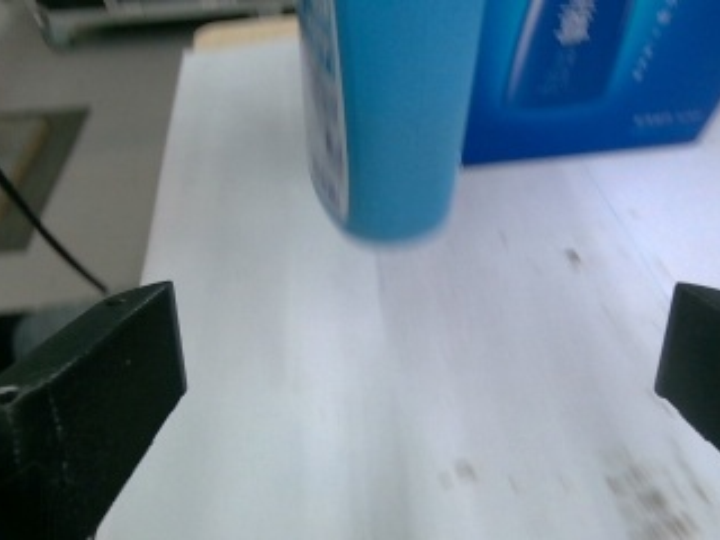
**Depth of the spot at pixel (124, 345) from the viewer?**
The spot at pixel (124, 345) sits about 0.08 m away.

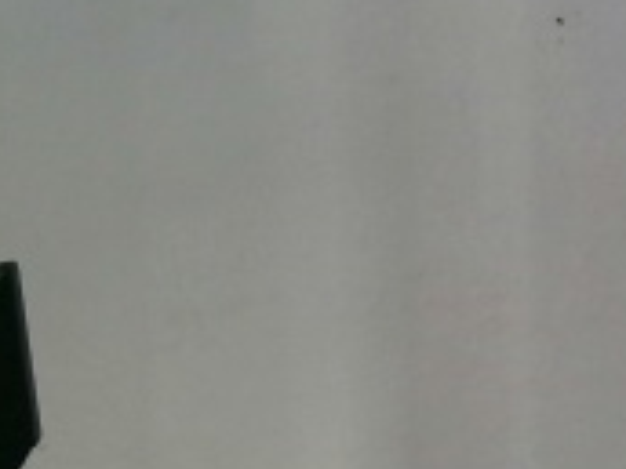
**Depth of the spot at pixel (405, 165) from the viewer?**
The spot at pixel (405, 165) sits about 0.23 m away.

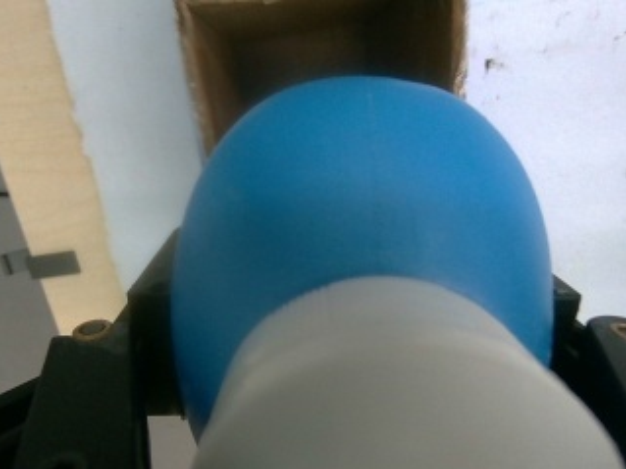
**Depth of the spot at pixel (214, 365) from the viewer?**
The spot at pixel (214, 365) sits about 0.08 m away.

